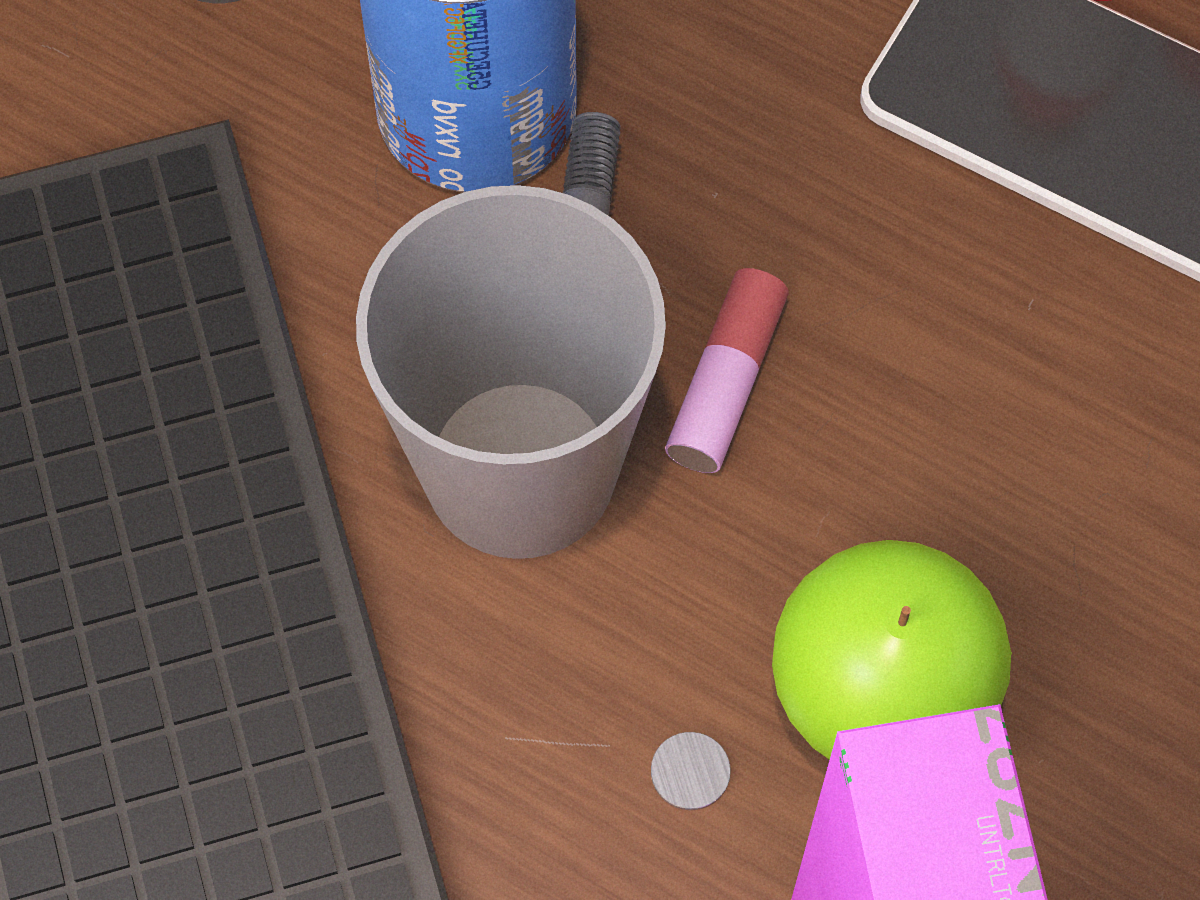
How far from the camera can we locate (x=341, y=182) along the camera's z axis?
890 mm

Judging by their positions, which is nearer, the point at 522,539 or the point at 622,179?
the point at 522,539

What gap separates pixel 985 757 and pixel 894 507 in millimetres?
213

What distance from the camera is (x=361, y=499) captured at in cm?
84.6

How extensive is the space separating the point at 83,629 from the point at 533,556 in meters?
0.138

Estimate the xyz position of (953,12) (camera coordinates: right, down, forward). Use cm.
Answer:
(11.8, -14.6, 90.6)

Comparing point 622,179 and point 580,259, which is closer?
point 580,259

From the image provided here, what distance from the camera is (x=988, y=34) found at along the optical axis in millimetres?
903

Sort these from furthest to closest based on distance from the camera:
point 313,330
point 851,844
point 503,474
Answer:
point 313,330 > point 503,474 > point 851,844

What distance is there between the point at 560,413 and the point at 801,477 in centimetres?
7.8

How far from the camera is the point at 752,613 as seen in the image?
2.727 feet

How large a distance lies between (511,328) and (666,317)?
0.211 ft

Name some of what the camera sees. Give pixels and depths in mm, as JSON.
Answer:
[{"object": "battery", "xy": [727, 370], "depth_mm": 843}, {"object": "cup", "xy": [512, 360], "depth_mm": 844}]

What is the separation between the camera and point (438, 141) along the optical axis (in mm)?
856

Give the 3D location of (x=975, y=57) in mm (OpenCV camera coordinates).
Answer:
(124, -130, 900)

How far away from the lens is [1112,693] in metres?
0.821

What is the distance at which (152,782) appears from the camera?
79.2cm

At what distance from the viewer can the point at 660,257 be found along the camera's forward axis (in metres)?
0.879
